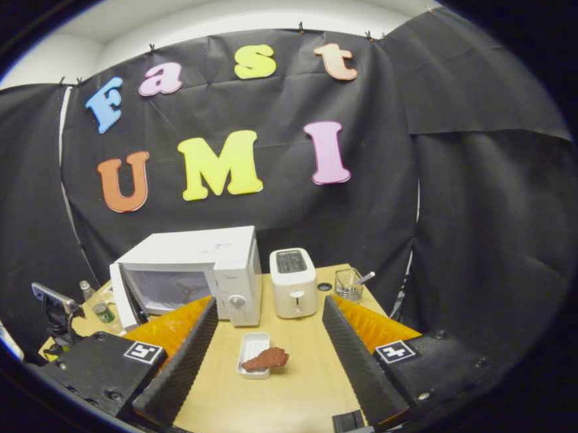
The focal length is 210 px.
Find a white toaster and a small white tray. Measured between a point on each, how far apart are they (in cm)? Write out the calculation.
White toaster: pixel (293, 282), depth ≈ 51.9 cm
Small white tray: pixel (252, 346), depth ≈ 43.7 cm
Offset across the image ≈ 20.3 cm
Depth offset = 51.9 - 43.7 = 8.2 cm
Straight-line distance = sqrt(offset across the image^2 + depth offset^2) = sqrt(20.3^2 + 8.2^2) = 21.9 cm
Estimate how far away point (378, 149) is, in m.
0.789
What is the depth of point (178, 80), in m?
0.749
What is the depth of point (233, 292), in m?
0.481
